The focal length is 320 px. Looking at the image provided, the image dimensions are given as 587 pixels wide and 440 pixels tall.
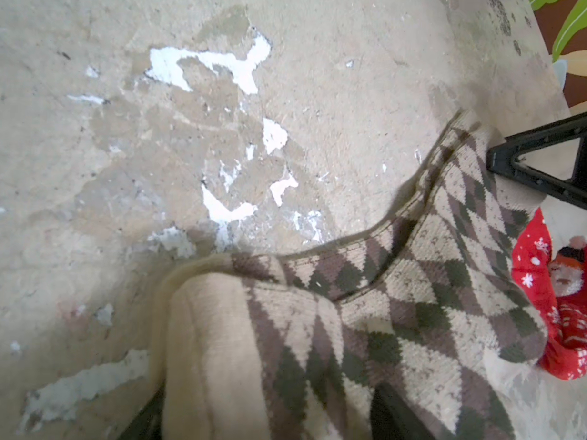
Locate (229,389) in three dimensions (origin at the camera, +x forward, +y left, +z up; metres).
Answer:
(0.071, 0.015, -0.036)

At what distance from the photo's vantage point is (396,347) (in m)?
0.121

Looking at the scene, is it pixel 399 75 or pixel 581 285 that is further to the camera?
pixel 581 285

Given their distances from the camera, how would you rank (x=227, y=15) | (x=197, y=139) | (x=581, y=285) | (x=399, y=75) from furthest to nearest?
(x=581, y=285)
(x=399, y=75)
(x=227, y=15)
(x=197, y=139)

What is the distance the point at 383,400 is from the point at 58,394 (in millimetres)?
83

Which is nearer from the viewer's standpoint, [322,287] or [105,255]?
[105,255]

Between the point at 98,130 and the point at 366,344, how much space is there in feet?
0.384

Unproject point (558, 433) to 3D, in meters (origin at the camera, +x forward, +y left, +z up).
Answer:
(0.246, -0.197, -0.149)

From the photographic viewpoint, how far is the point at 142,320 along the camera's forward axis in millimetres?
96

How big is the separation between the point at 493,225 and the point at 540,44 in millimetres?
389

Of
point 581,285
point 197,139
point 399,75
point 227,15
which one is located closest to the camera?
point 197,139

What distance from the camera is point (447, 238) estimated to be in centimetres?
16.9

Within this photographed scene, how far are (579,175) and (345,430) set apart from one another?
0.780 ft

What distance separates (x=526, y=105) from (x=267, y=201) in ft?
1.205

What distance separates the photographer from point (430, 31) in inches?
10.24

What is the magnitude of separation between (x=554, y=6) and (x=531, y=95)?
25.7cm

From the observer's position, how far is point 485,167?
0.798 feet

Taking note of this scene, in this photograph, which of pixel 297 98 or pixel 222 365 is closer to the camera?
pixel 222 365

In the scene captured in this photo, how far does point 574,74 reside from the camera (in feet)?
1.704

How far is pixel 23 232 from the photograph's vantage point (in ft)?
0.275

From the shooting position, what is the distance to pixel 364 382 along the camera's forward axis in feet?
0.359

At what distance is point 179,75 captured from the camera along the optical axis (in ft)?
0.399

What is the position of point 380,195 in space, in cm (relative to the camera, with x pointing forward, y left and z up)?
(17.9, -4.8, 1.3)
